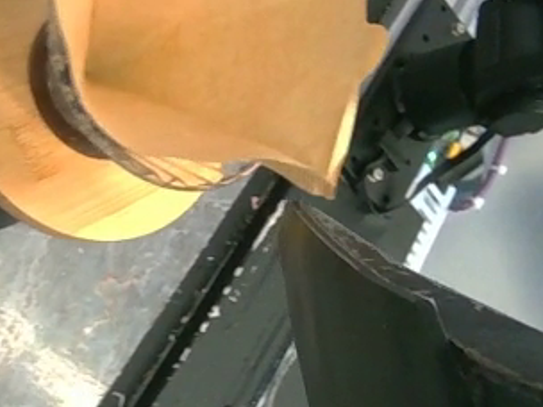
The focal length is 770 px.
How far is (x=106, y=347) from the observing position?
433 millimetres

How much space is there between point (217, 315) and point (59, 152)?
0.239m

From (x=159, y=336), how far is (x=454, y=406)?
0.390 meters

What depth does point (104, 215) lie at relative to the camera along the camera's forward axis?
27.6 cm

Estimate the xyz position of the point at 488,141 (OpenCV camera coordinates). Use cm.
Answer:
(15.9, -4.9, 62.8)

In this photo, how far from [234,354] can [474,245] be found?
255 mm

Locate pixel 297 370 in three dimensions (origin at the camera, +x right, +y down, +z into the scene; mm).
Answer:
(13, 105, 519)

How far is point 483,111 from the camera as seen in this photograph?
558 mm

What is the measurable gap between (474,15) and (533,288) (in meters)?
0.236

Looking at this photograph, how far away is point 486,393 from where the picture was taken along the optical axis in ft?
0.257

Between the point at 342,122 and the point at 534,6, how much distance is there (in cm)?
33.1

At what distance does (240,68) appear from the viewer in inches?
10.20

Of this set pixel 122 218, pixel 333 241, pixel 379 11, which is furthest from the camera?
pixel 379 11

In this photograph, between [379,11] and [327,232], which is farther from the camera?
[379,11]

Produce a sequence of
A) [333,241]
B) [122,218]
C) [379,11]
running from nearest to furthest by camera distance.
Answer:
[333,241], [122,218], [379,11]

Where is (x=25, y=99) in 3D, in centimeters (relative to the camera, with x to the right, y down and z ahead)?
(-8.6, -3.6, 25.9)

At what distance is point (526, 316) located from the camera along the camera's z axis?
0.694 meters

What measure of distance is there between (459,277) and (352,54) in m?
0.433

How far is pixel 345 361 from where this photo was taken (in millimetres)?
117

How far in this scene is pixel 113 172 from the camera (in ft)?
0.918

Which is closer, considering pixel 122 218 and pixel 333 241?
pixel 333 241

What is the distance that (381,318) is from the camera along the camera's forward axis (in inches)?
4.08
